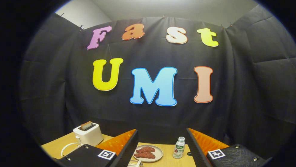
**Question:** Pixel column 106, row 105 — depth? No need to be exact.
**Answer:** around 740 millimeters

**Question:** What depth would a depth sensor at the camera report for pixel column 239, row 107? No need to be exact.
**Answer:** around 488 millimeters

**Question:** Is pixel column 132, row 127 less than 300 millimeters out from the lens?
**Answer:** no

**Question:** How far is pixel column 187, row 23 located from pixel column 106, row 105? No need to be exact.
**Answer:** around 1096 millimeters

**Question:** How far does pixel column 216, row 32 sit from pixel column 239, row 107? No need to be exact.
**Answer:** around 813 millimeters

